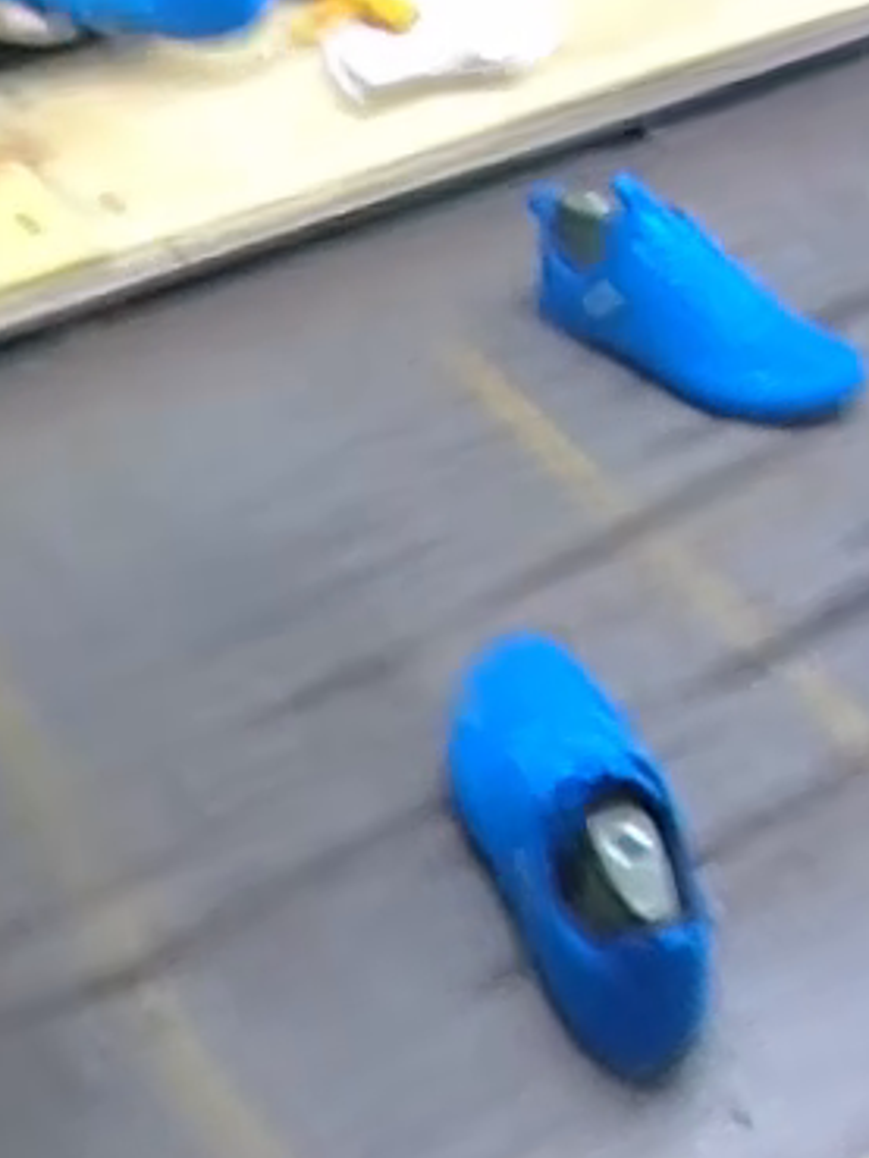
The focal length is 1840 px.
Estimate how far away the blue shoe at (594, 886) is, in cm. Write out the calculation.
Edge pixels: (489, 648), (686, 1058)
Real size parallel to the image plane ≈ 19.8 cm
Size in the image = sqrt((686 - 489)^2 + (1058 - 648)^2) = 455 px
Distance = focal length * real size / size in the image = 1840 * 19.8 / 455 = 80.1 cm
